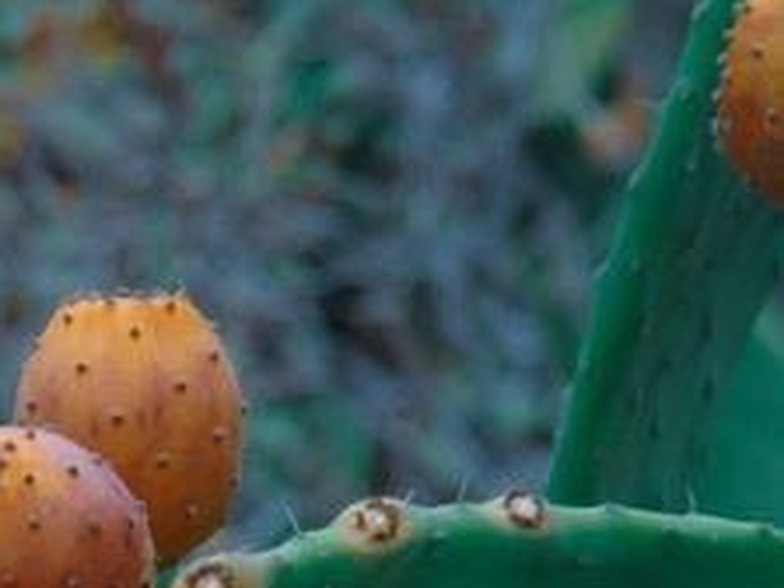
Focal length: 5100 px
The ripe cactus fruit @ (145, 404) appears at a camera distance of 117.9 centimetres.
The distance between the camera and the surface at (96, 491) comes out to 113.6 centimetres.
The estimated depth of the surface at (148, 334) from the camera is 118.0 centimetres.
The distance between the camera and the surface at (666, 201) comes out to 135.5 centimetres.
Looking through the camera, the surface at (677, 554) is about 119.6 centimetres away.
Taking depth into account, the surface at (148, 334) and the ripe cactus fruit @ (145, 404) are 1.6 centimetres apart.
